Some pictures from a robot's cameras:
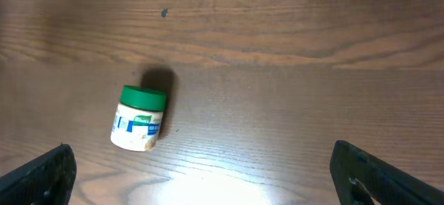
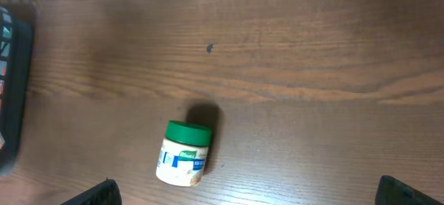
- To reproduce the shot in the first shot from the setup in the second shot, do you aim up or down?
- down
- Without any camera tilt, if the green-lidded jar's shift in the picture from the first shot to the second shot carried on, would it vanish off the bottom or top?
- bottom
